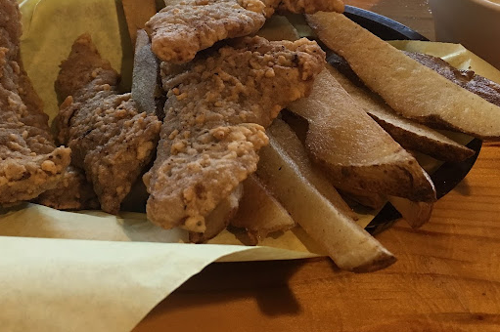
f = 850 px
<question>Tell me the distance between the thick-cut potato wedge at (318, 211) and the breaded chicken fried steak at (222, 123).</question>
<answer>about 53 millimeters</answer>
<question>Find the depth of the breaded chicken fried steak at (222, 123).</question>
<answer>about 354 millimeters</answer>
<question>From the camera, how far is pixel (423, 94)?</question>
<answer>about 383 millimeters</answer>
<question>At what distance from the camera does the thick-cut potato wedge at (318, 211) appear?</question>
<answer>about 344 millimeters</answer>
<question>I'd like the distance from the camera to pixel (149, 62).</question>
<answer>about 406 millimeters</answer>
